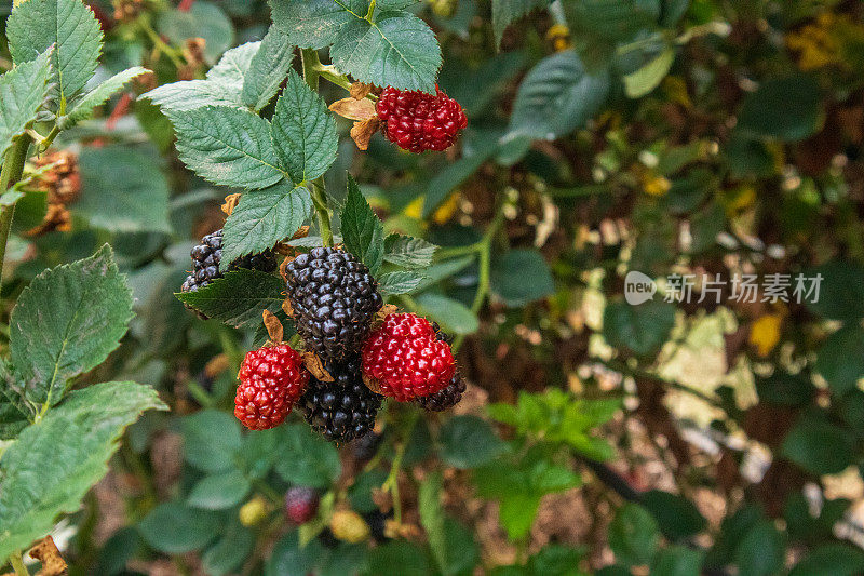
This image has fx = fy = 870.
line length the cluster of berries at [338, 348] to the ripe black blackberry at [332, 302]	1.6 centimeters
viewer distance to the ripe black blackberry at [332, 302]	17.2 centimeters
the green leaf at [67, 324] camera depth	20.6 centimeters
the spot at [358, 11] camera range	19.7 centimeters
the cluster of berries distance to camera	18.5 centimeters
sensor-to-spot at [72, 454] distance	17.4 centimeters
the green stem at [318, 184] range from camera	19.8 centimeters
